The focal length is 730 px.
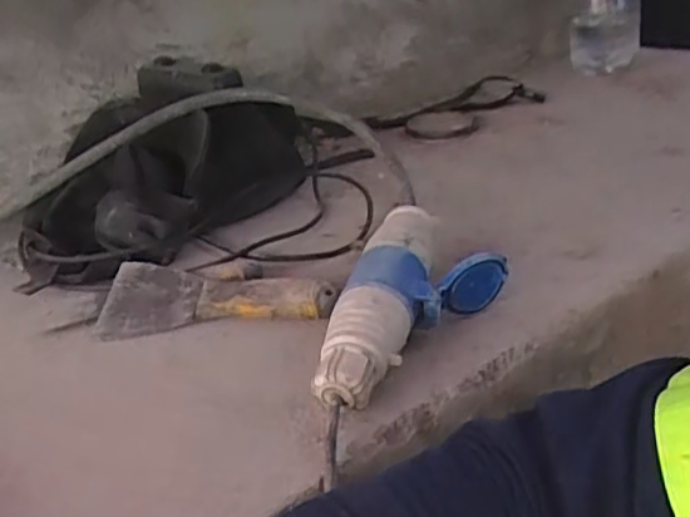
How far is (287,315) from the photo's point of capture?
0.52 metres

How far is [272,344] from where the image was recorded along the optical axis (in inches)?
19.52

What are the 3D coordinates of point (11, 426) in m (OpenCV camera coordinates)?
(-0.209, 0.105, 0.457)

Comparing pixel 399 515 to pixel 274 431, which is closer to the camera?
pixel 399 515

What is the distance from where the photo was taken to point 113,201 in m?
0.61

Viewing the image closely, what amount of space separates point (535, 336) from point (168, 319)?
261 millimetres

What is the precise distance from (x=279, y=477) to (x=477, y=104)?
674mm

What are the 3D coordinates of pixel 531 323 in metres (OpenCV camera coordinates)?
(0.123, 0.043, 0.479)

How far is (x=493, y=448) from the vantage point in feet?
0.89

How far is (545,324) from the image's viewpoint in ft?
1.57

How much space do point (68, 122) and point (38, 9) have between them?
110mm

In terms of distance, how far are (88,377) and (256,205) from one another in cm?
31.2

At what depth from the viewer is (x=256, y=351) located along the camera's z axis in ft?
1.60

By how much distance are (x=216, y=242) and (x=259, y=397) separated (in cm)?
24.1

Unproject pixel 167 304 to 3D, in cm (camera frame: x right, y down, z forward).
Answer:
(-13.3, 3.4, 54.4)

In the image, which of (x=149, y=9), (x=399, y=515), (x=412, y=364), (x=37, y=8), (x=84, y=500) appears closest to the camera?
(x=399, y=515)

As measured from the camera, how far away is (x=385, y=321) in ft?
1.43

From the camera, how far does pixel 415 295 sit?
46.2 centimetres

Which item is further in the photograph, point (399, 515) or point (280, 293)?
point (280, 293)

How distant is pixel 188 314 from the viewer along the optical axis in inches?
20.99

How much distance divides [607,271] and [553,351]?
0.10m

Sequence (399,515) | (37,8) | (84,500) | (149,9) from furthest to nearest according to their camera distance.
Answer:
1. (149,9)
2. (37,8)
3. (84,500)
4. (399,515)
